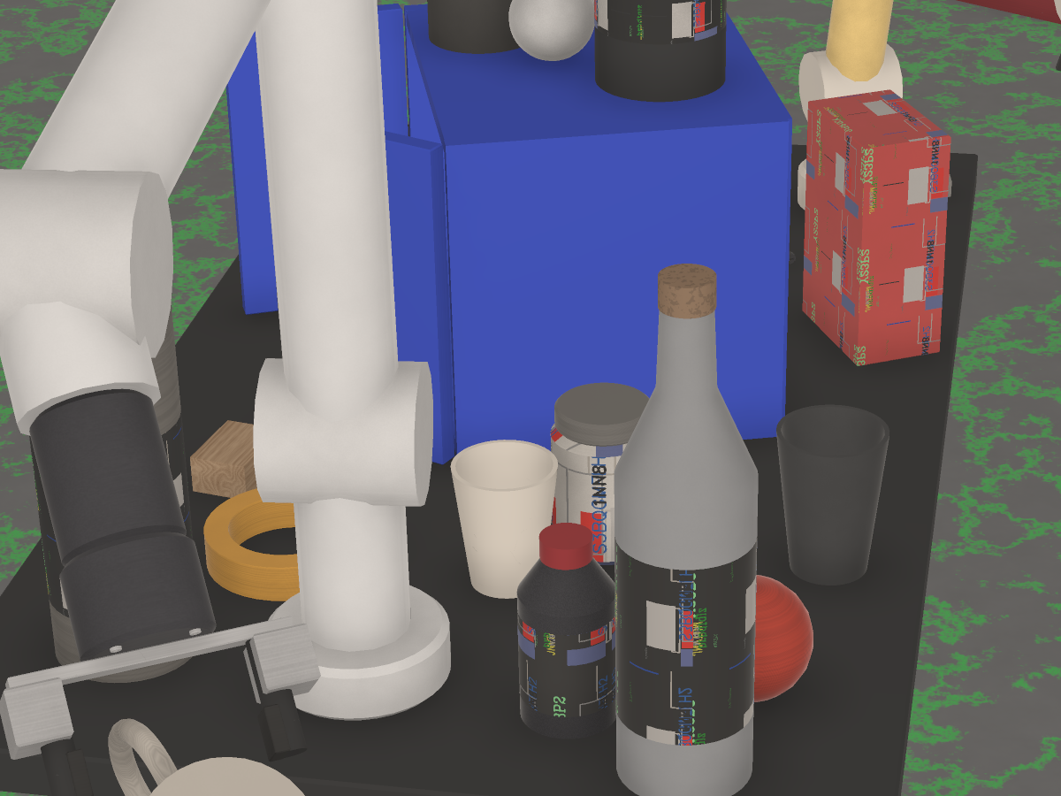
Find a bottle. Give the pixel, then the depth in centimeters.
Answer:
[567, 638], 151.1 centimeters

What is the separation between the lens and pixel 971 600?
3091 millimetres

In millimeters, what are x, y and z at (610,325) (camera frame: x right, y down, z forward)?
(53, -48, 1803)

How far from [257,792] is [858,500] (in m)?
0.656

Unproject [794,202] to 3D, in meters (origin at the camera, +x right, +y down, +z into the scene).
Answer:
(0.216, -0.160, 2.219)

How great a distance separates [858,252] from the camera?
1.915 m

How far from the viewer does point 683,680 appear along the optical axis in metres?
1.445

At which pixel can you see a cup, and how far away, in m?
(503, 510), 1.641 m

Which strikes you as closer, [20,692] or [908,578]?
[20,692]

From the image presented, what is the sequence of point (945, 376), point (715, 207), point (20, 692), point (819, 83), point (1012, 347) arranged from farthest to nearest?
point (1012, 347)
point (819, 83)
point (945, 376)
point (715, 207)
point (20, 692)

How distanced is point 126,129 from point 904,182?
82.4 centimetres

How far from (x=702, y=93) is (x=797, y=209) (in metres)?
0.424

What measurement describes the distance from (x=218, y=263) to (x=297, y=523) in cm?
245.1

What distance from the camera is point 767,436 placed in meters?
1.858

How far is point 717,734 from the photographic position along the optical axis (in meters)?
1.465

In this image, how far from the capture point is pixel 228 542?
1.699 meters

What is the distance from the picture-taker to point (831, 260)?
1964 mm

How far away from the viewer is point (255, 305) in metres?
2.043
